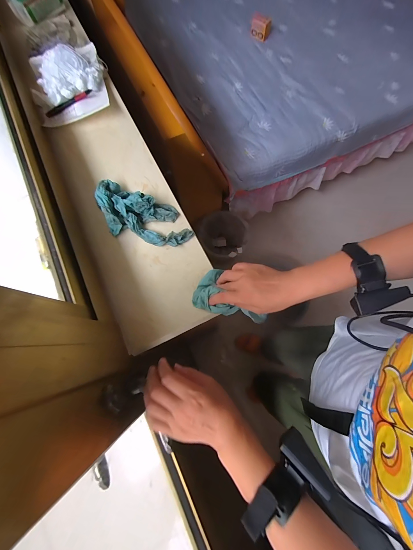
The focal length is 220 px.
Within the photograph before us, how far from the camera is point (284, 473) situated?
27.6 centimetres

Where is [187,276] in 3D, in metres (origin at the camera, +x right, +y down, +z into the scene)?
(-0.040, 0.003, 0.467)

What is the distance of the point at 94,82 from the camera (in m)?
0.616

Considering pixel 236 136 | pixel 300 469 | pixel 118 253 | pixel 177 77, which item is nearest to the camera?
pixel 300 469

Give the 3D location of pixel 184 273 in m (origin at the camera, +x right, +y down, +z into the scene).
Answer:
(-0.046, -0.003, 0.469)

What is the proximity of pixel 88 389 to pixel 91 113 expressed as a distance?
0.689 metres

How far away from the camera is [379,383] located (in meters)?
0.247

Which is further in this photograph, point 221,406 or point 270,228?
point 270,228

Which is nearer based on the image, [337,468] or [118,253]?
[337,468]

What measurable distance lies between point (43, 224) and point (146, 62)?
2.396ft

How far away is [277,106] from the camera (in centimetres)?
125.1

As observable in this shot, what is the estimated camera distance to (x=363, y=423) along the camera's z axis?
0.252 m

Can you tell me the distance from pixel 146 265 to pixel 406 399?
0.429 metres

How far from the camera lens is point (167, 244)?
0.477 m

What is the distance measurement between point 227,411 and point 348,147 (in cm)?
162.0

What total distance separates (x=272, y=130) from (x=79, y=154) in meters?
1.015

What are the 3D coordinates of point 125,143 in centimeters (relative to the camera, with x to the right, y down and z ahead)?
(-21.4, -34.7, 58.6)

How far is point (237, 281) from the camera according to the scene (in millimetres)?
393

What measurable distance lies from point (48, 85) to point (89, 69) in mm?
122

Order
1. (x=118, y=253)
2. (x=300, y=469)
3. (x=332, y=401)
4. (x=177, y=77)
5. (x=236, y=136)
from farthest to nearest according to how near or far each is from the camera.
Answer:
(x=177, y=77) > (x=236, y=136) > (x=118, y=253) > (x=332, y=401) > (x=300, y=469)

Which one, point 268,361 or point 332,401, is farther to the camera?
point 268,361

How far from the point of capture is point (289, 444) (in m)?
0.283

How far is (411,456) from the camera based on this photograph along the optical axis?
181 millimetres
